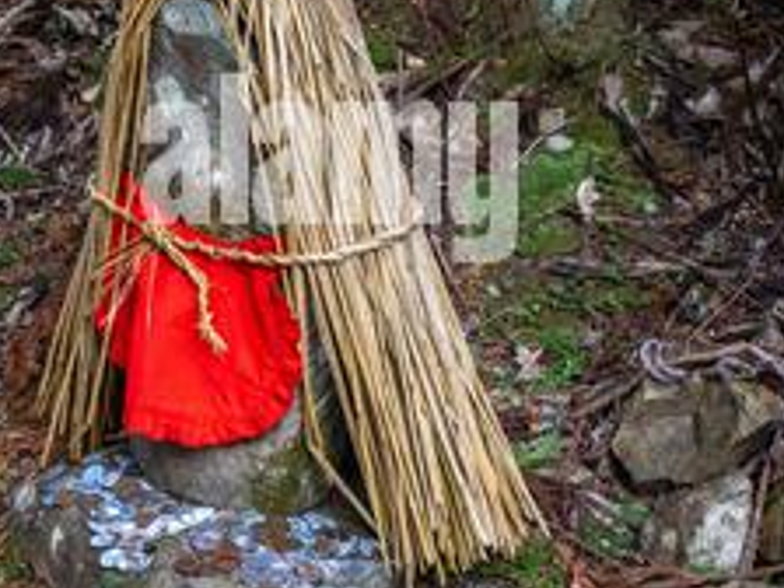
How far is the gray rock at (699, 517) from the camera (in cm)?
247.1
